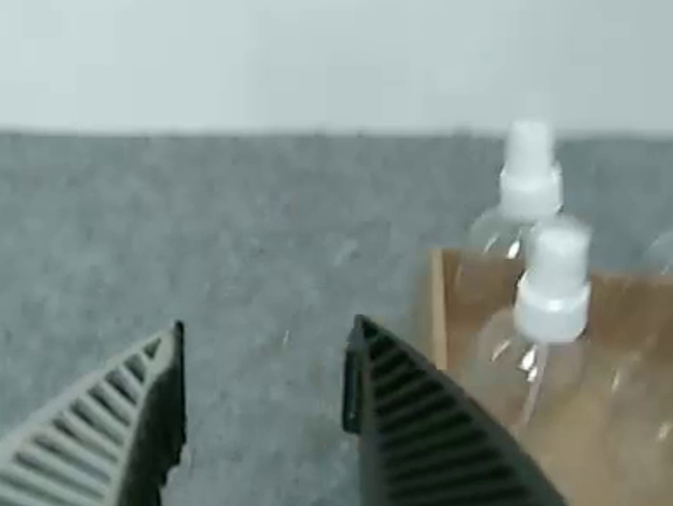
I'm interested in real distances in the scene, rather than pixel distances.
Going straight from the point at [176, 254] to the point at [271, 223] covers 2 in.
The additional distance from the camera to the point at [271, 223], beyond the point at [304, 468], is 4 in.
From the camera's viewpoint, the closer of the point at [413, 458] and the point at [176, 254] is the point at [413, 458].
From the viewpoint of this photo, the point at [251, 285] is 15 in away.
The range from the camera to the point at [302, 239] is 16 in.
Relative to the camera, the point at [314, 208] sits at a depth of 17 in.
